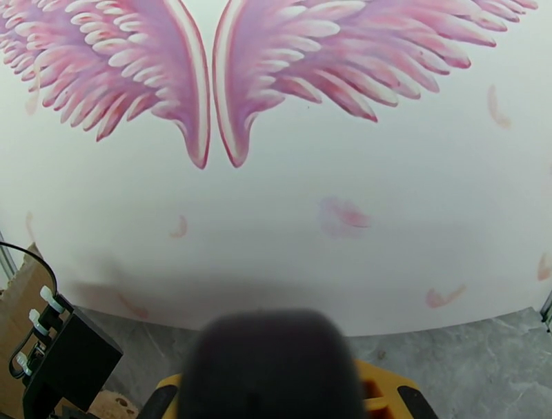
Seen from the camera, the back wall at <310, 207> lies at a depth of 0.315 m.
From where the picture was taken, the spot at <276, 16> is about 0.230 m away.
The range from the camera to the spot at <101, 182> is 0.320 m.
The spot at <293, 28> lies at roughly 0.235 m from the camera.
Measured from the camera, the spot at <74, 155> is 0.304 m away.
